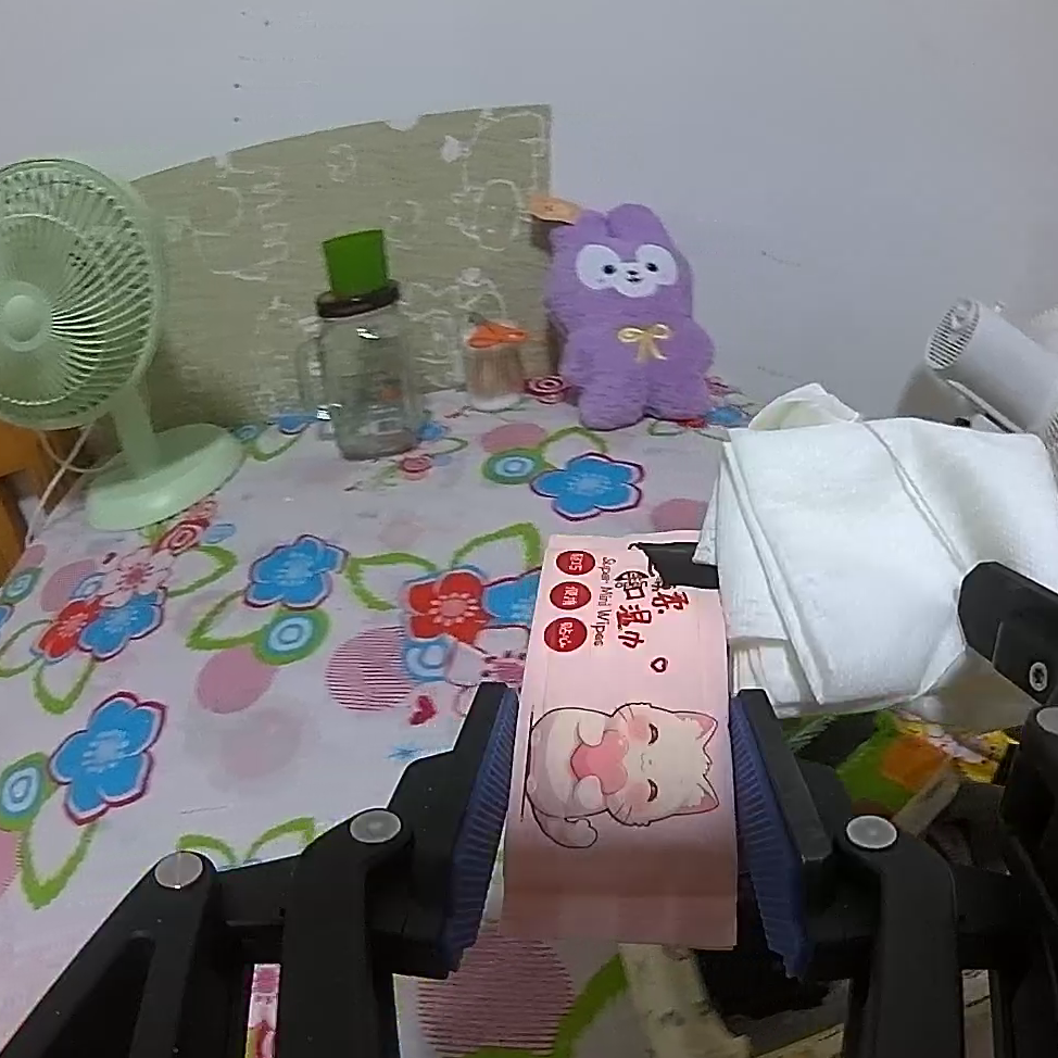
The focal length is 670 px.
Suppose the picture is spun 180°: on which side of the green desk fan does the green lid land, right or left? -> left
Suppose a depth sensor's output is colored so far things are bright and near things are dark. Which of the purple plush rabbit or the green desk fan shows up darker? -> the green desk fan
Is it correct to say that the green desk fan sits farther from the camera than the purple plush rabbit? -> no
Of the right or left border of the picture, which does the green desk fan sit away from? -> right
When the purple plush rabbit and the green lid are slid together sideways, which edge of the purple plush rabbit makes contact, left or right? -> left
